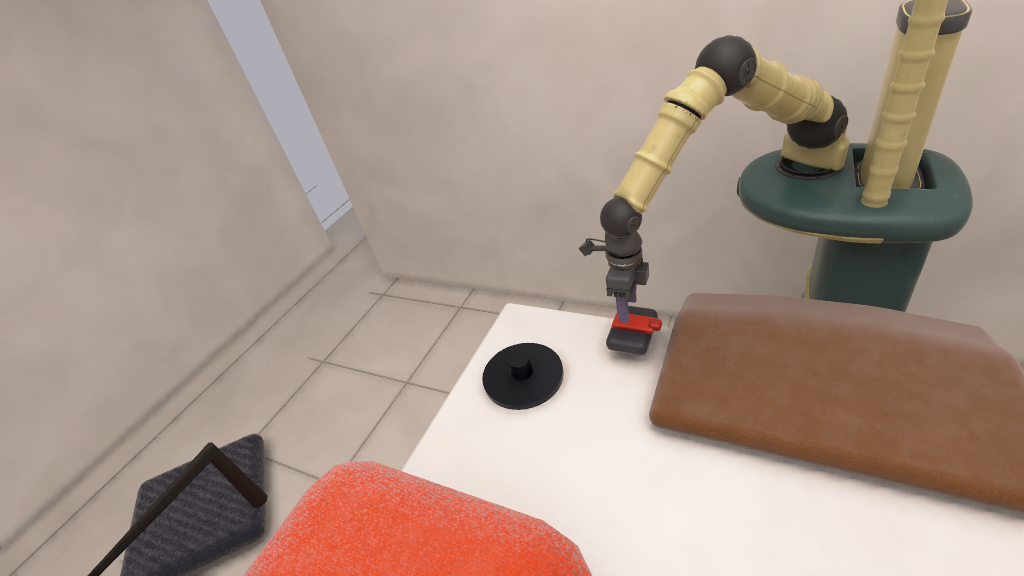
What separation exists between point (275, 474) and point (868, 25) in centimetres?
240.7

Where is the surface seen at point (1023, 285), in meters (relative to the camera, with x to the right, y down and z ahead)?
(1.566, -0.008, 1.536)

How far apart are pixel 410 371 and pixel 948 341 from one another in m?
1.847

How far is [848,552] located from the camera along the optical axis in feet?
2.393

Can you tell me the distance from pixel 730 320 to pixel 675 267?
0.992 meters

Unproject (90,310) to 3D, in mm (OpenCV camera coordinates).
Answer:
(-1769, 94, 2106)

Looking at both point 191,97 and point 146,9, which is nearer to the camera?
point 146,9

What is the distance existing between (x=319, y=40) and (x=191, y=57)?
2.615ft

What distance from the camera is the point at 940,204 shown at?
0.990m

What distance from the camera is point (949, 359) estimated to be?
0.887 metres

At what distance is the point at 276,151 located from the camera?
280.5 cm

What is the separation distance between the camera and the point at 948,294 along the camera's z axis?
5.398 feet

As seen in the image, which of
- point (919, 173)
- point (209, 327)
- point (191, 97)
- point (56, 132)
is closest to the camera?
point (919, 173)

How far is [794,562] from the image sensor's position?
2.405ft

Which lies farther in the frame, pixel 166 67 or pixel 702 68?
pixel 166 67

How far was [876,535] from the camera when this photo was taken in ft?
2.425

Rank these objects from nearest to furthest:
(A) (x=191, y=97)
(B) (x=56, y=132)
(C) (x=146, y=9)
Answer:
(B) (x=56, y=132) → (C) (x=146, y=9) → (A) (x=191, y=97)

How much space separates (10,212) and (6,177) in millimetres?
126

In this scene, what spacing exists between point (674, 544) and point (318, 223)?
2879mm

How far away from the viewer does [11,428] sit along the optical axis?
1.922m

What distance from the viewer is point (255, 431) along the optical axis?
2.151m

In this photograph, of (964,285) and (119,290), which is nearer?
(964,285)

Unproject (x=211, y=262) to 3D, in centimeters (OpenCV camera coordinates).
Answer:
(-152.6, -13.0, 254.7)
